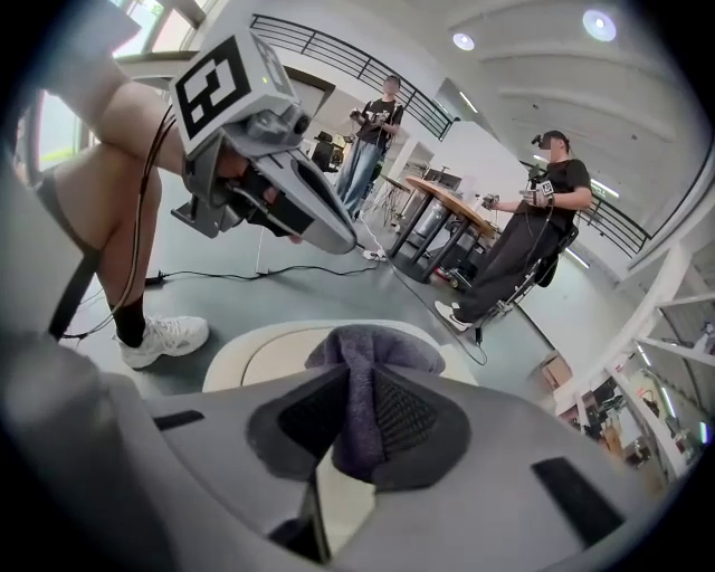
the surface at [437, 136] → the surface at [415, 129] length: 2.9 feet
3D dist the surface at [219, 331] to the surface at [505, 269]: 4.7 feet
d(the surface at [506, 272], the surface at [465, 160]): 13.6 feet
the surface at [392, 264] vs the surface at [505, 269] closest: the surface at [505, 269]
